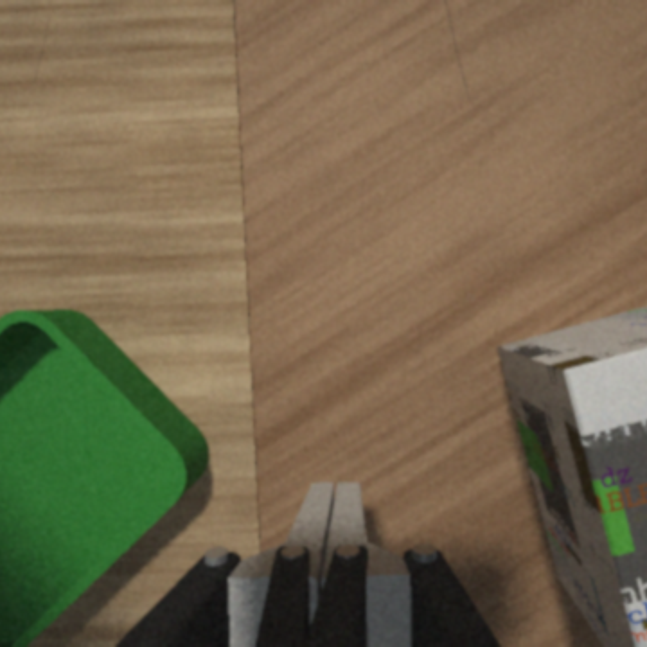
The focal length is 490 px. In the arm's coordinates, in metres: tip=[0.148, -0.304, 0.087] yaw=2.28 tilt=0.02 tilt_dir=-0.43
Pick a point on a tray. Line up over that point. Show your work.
Tray: pixel (6, 487)
Where the gripper would land: (347, 455)
Gap right in the picture ≈ -0.137 m
Gap up in the picture ≈ -0.010 m
Picture right, in the arm's axes = (cos(yaw), sin(yaw)) = (cos(2.28), sin(2.28)) = (-0.651, 0.759)
Picture up, in the arm's axes = (-sin(yaw), cos(yaw)) = (-0.759, -0.651)
Move = gap right × picture right + gap up × picture up = -0.137 × (-0.651, 0.759) + (-0.010) × (-0.759, -0.651) = (0.097, -0.097) m
Goal = tip + move = (0.148, -0.304) + (0.097, -0.097) = (0.245, -0.401) m
Length of the move = √(0.097² + (-0.097)²) = 0.137 m
Lined up to begin with (within 0.02 m)? 0.137 ≥ 0.02, so no
